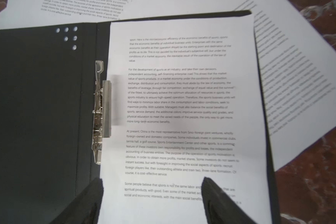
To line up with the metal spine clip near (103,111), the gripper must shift left.
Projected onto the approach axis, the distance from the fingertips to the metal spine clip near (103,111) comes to 99 mm.
